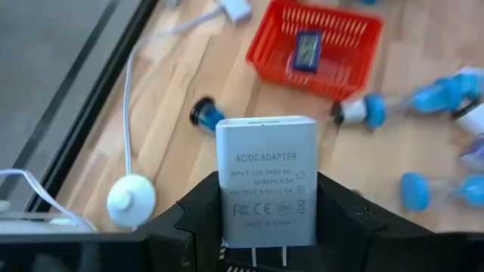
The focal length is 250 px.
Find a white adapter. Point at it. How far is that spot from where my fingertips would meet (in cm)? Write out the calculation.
Where the fingertips would meet: pixel (266, 181), depth ≈ 11.0 cm
White adapter: pixel (266, 177), depth ≈ 8.5 cm
Forward = object depth - fingertip depth = 8.5 - 11.0 = -2.5 cm
Right of the fingertips ≈ -0.2 cm
Down from the fingertips ≈ -0.5 cm
Total distance = sqrt(forward^2 + right^2 + down^2) = sqrt((-2.5)^2 + (-0.2)^2 + (-0.5)^2) = 2.6 cm
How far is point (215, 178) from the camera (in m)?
0.095
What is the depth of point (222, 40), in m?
0.403
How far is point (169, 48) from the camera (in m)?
0.413
